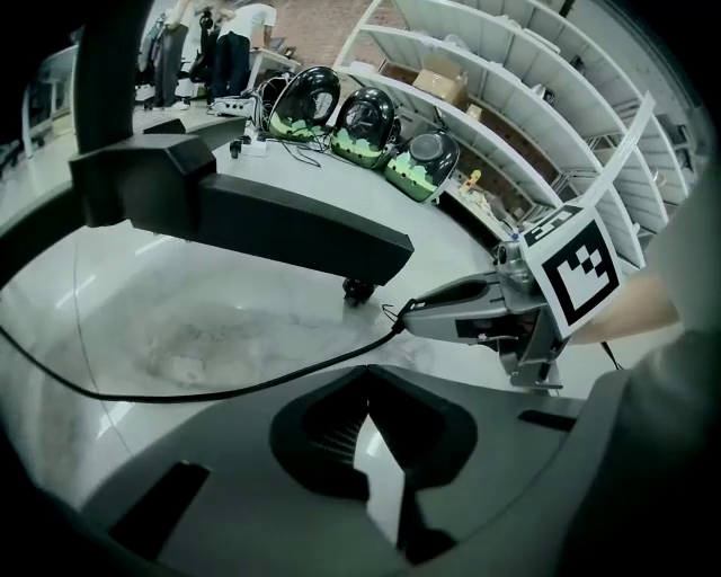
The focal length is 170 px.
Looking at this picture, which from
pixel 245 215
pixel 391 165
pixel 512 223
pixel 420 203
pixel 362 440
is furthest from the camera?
pixel 512 223

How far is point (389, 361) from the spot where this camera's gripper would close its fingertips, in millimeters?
100

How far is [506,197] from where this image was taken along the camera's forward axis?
1.217m

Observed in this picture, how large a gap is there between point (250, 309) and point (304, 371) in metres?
0.085

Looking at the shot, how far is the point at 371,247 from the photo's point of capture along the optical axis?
0.423ft

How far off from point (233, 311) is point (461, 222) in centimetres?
148.6

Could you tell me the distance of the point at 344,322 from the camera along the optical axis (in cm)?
20.3

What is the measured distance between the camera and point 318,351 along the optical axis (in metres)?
0.168

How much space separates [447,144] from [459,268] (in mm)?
702

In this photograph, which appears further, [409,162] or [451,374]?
[409,162]

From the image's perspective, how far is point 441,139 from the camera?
671 millimetres

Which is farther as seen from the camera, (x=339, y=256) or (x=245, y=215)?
(x=339, y=256)

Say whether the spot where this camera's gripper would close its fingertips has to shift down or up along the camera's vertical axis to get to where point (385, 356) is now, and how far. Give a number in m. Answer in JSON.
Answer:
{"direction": "down", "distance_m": 0.036}

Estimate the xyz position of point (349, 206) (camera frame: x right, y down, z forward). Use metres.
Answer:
(-0.040, -0.204, 0.422)

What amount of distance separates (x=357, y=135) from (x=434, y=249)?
717 mm

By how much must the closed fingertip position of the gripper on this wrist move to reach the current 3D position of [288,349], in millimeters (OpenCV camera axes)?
(-83, 12, 44)

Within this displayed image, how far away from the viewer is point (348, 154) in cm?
80.0

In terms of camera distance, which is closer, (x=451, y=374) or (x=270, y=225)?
(x=270, y=225)

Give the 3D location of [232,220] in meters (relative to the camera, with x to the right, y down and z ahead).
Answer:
(-0.088, -0.043, 0.093)

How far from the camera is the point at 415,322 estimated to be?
0.528ft

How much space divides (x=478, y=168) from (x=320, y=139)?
4.471ft

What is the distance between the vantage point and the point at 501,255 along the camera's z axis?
14.3cm

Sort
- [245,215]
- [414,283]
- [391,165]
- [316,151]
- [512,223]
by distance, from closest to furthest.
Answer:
[245,215] < [414,283] < [316,151] < [391,165] < [512,223]

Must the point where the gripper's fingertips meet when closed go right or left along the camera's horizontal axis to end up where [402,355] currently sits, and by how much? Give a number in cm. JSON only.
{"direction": "right", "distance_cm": 4.2}

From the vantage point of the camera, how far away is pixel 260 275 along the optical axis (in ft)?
0.618

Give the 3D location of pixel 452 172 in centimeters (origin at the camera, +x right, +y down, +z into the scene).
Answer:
(47.9, -61.3, 77.8)

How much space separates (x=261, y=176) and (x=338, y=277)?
1.127 feet
